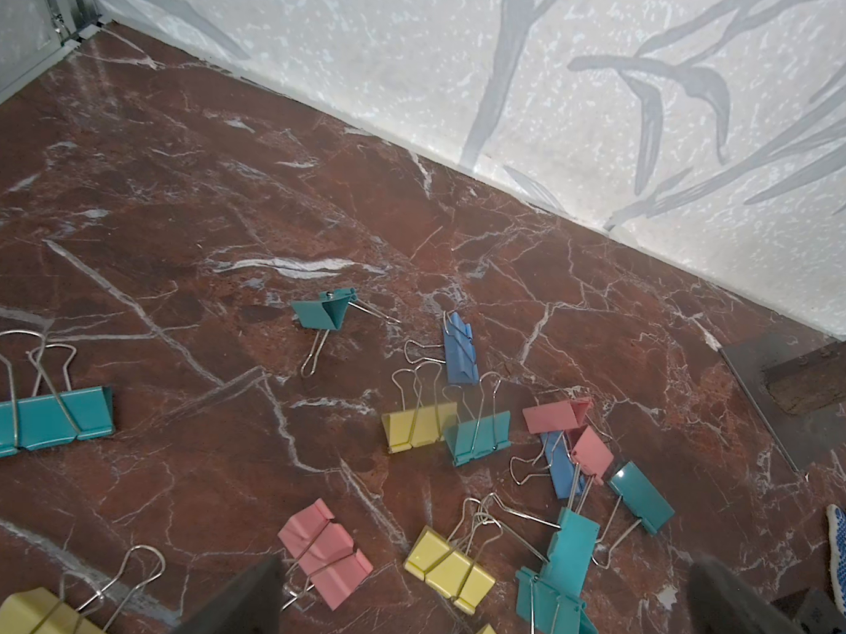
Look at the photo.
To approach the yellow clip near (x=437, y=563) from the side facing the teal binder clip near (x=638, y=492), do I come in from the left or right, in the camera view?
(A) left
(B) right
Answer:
B
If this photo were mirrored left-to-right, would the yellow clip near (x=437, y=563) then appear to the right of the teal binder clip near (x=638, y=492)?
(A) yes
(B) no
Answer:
A
